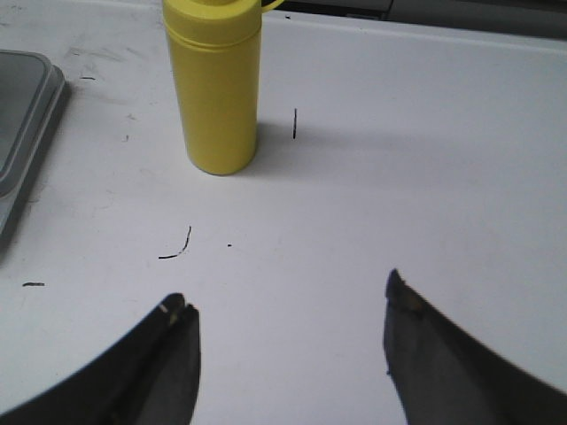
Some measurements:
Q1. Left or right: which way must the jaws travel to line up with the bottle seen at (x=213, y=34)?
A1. My answer: left.

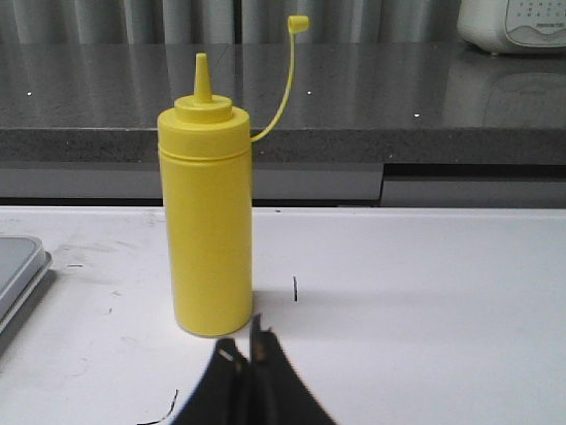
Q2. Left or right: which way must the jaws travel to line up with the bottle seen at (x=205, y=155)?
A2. My answer: left.

